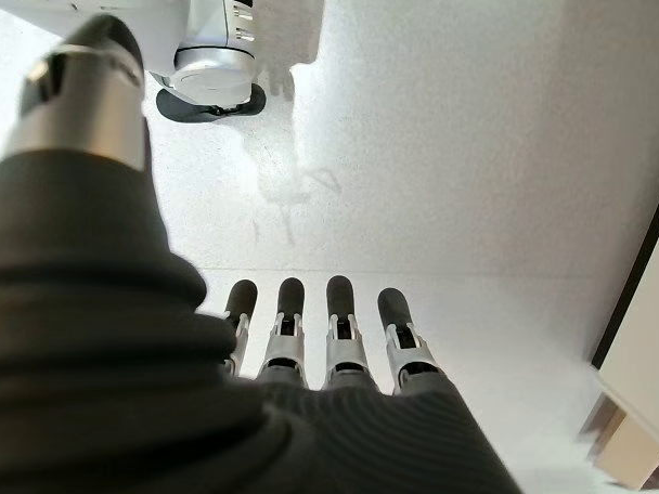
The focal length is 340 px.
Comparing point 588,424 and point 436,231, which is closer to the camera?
point 436,231

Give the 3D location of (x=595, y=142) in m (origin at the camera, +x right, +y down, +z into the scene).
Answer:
(0.583, -0.235, 0.801)

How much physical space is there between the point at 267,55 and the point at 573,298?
38.02 inches

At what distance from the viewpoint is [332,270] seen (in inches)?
31.11

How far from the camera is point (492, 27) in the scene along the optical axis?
65.7cm

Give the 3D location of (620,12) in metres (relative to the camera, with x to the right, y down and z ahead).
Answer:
(0.571, -0.466, 0.697)

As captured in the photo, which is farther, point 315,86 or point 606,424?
point 606,424

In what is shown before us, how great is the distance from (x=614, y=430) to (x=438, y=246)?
96.7 cm

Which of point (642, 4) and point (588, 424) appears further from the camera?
point (588, 424)

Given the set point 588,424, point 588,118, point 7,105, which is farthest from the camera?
point 588,424

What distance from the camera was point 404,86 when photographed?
0.656 meters

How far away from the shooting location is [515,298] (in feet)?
3.053

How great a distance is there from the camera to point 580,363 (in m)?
1.081

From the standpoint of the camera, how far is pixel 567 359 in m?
1.059

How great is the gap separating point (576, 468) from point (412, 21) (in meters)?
1.456

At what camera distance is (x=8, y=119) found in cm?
54.9

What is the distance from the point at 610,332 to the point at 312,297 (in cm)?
85.7

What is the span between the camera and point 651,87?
77.7 cm

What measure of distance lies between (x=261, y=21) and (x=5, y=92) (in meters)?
0.454

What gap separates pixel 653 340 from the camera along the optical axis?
94.9 centimetres

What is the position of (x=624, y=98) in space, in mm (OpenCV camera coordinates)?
(626, -322, 772)

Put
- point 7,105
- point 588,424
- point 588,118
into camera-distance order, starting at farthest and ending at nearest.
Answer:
1. point 588,424
2. point 588,118
3. point 7,105

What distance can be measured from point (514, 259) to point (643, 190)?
1.115 ft
